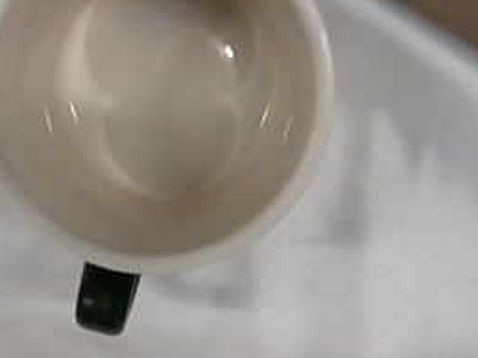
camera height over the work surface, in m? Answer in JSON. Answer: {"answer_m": 0.279}
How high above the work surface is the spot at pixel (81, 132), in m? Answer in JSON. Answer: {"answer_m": 0.000}
